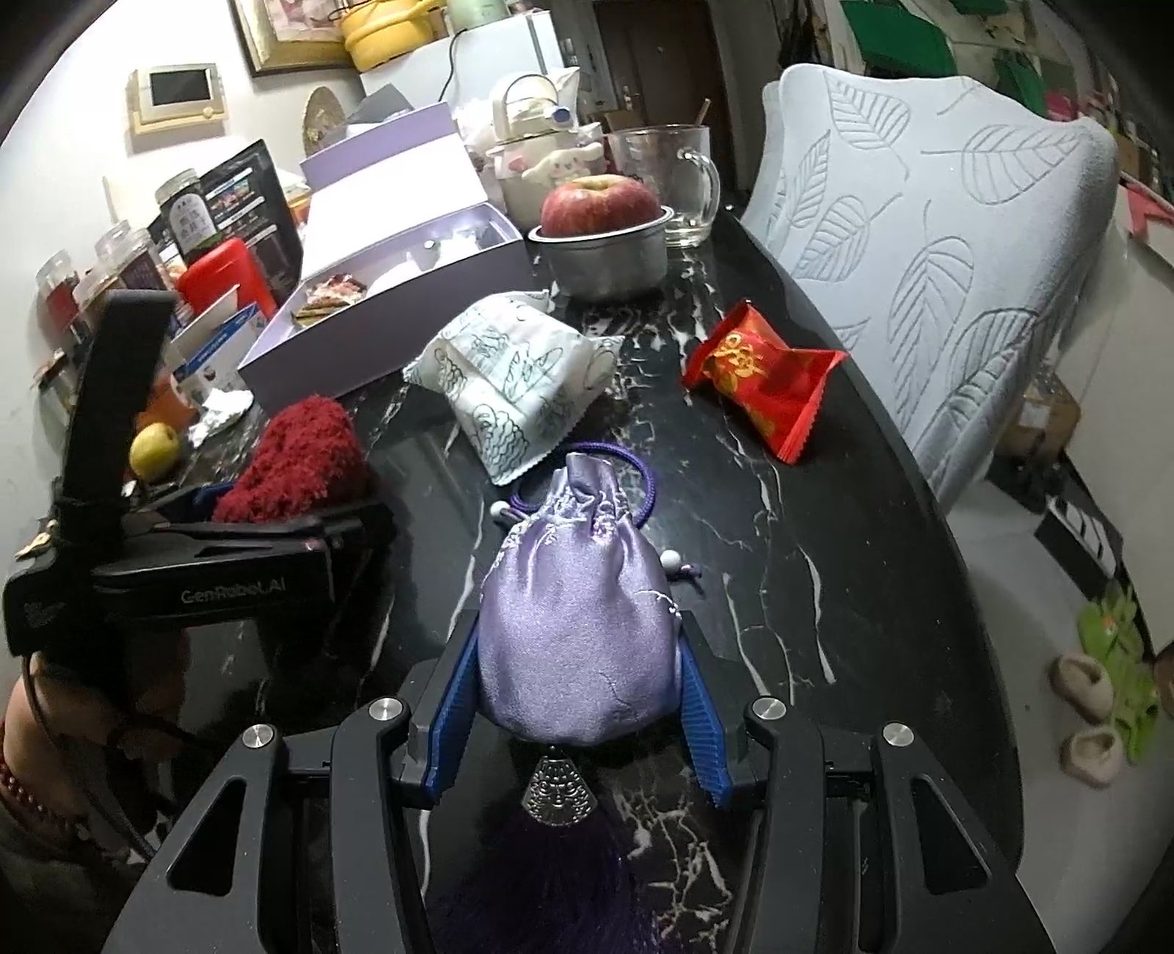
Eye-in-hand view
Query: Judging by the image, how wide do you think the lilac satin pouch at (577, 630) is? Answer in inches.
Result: 1.8
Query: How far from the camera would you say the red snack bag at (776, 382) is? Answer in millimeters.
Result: 165
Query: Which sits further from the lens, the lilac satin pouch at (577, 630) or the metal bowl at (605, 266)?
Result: metal bowl
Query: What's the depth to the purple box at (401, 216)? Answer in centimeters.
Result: 40.3
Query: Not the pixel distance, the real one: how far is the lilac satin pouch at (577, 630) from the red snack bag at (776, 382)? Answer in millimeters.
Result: 129
